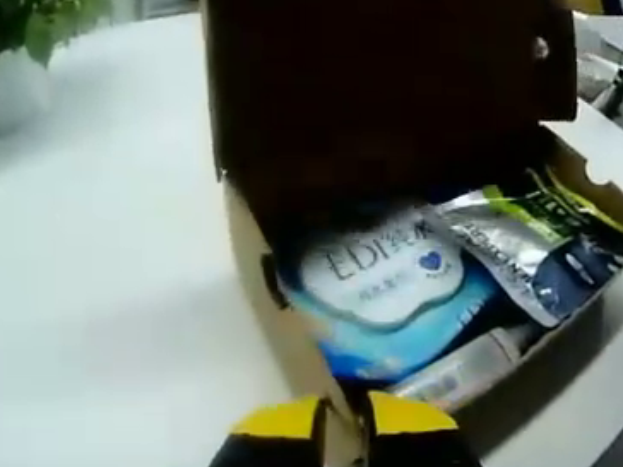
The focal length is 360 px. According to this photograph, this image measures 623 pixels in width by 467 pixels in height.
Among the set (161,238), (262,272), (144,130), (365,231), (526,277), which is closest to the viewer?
(262,272)

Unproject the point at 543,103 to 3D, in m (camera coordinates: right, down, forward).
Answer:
(0.205, -0.119, 0.260)

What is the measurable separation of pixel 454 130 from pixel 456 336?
0.146 metres

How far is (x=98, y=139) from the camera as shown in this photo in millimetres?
374

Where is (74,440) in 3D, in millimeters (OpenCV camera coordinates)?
(-147, 122, 156)

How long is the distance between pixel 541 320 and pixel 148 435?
0.225 m

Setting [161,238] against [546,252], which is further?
[161,238]

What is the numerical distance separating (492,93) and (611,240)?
14.5cm

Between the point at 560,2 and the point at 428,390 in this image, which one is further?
the point at 560,2

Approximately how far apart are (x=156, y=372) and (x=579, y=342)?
0.309 metres

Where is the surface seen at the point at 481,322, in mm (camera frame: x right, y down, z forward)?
(100, 53, 193)

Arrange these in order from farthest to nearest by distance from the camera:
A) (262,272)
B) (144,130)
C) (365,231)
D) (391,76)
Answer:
(144,130)
(365,231)
(391,76)
(262,272)

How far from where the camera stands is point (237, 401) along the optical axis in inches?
7.49

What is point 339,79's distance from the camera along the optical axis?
195 millimetres

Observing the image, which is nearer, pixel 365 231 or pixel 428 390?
pixel 428 390

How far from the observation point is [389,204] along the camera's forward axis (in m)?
0.245

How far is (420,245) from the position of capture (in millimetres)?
224

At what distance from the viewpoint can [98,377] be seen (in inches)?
7.42

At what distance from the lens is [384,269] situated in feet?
0.702

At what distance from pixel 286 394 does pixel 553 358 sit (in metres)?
0.194

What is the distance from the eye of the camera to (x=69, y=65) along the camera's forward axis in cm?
58.1

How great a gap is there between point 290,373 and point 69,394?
14.8 cm

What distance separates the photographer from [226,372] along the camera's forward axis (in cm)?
20.2
